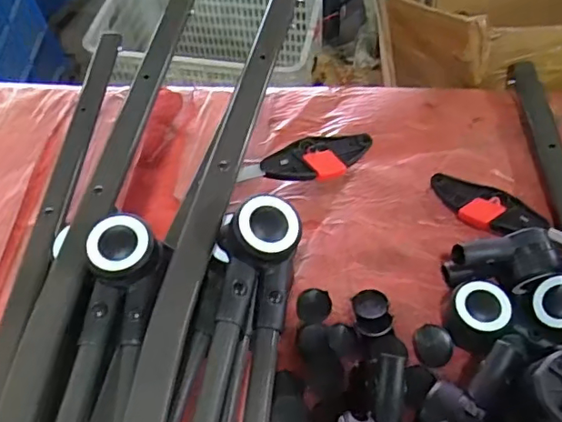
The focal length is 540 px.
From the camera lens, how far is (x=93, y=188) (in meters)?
0.49

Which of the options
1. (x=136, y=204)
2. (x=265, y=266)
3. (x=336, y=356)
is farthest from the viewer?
(x=136, y=204)

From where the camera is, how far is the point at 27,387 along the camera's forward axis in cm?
40.5

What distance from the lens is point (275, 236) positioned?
16.94 inches

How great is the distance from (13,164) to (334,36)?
1.49m

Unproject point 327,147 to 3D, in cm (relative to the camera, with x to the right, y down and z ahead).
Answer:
(4.8, -6.4, 55.3)

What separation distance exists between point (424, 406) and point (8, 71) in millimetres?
1570

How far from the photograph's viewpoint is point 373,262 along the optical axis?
569mm

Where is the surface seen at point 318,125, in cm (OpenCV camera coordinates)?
(4.8, -10.7, 68.6)

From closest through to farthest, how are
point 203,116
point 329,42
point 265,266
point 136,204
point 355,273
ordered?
point 265,266
point 355,273
point 136,204
point 203,116
point 329,42

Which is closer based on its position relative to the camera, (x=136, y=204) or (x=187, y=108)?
(x=136, y=204)

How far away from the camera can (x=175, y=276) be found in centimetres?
42.9

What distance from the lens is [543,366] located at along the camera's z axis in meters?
0.40

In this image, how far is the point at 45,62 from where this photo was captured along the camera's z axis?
1.79m

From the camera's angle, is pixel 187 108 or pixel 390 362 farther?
pixel 187 108

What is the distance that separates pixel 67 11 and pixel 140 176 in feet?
5.41

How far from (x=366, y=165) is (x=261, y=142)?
5.14 inches

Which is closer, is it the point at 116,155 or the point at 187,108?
the point at 116,155

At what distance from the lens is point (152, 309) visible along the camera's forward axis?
1.376ft

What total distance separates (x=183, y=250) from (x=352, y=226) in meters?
0.22

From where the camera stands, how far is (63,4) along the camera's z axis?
198.7 centimetres

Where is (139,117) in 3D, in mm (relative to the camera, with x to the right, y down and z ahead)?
(-139, -91, 532)

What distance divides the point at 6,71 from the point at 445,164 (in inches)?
55.61
